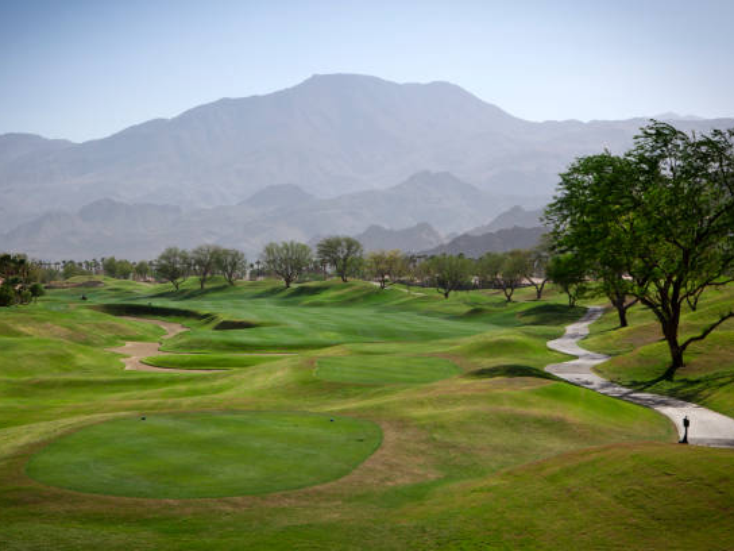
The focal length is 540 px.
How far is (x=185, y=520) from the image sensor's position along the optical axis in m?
13.0

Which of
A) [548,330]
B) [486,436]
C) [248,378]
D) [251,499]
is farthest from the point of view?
[548,330]

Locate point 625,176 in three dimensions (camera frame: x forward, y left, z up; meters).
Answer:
(37.48, -17.72, 6.80)

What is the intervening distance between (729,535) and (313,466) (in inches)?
459

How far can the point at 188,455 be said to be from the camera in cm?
1846

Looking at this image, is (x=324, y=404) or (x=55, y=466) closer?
(x=55, y=466)

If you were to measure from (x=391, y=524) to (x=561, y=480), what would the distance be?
16.3ft

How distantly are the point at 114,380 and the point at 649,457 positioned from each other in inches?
1588

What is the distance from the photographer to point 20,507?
13.3 metres

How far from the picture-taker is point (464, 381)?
34430mm

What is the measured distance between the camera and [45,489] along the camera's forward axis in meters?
14.6

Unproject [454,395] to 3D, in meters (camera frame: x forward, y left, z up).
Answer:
(28.97, -4.64, -6.39)

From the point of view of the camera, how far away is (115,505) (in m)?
13.7

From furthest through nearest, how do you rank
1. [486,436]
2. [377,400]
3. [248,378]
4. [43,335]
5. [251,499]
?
1. [43,335]
2. [248,378]
3. [377,400]
4. [486,436]
5. [251,499]

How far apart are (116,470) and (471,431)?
1387 centimetres

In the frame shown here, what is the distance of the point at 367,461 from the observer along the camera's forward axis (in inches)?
754

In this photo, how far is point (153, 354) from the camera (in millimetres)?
63435

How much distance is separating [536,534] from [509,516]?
113cm

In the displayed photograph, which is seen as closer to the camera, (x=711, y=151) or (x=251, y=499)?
(x=251, y=499)

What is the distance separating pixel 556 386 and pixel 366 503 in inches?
730

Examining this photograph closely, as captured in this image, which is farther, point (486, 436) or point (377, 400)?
point (377, 400)

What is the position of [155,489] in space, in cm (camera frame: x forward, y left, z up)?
(1510, 596, -604)

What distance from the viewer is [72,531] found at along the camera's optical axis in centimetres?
1196
